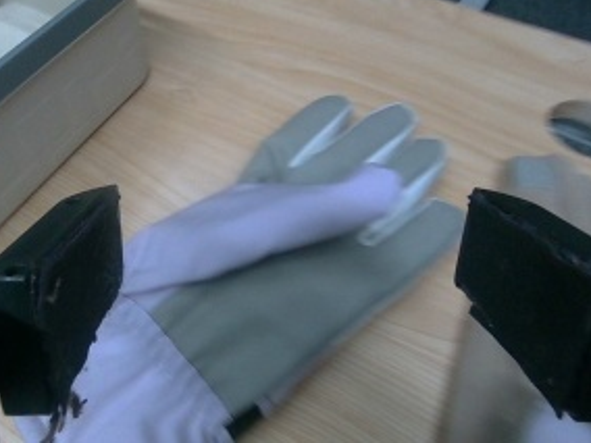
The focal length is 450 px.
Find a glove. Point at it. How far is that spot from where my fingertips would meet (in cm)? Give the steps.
Where the fingertips would meet: at (280, 227), depth ≈ 11.2 cm
Glove: at (263, 273), depth ≈ 20.5 cm
Forward = object depth - fingertip depth = 20.5 - 11.2 = 9.3 cm
Right of the fingertips ≈ 0.0 cm
Down from the fingertips ≈ 2.8 cm
Straight-line distance = sqrt(forward^2 + right^2 + down^2) = sqrt(9.3^2 + 0.0^2 + 2.8^2) = 9.7 cm
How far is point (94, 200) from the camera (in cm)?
8.7
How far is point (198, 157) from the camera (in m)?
0.282
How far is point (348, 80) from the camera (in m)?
0.314
